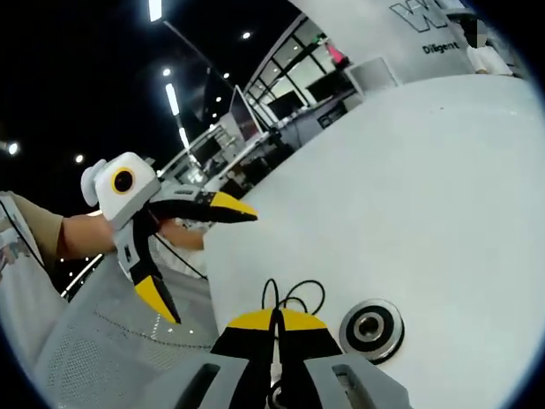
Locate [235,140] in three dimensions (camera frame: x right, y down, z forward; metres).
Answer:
(-0.832, -1.428, 3.924)

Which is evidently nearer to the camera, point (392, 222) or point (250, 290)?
point (392, 222)

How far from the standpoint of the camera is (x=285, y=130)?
7.204 ft

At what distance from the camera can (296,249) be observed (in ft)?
0.735

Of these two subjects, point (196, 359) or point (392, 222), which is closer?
point (196, 359)

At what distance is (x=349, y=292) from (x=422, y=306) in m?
0.064

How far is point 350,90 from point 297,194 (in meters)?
2.050

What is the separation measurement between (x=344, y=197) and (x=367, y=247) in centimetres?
10.2

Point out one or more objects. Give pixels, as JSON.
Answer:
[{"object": "grey mesh chair", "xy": [99, 354]}, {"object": "black ring strand", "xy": [276, 293]}]

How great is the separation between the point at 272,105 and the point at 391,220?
2510 millimetres

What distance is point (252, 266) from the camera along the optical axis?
9.84 inches

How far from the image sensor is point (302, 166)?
18.72 inches

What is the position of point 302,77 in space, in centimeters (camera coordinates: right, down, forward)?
(55.8, -252.0, 301.3)

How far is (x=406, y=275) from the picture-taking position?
0.108 m

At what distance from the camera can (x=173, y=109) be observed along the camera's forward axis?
2742mm

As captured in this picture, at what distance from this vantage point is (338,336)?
0.345 ft

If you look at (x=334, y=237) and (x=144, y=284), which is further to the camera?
(x=334, y=237)

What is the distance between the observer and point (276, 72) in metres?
3.272
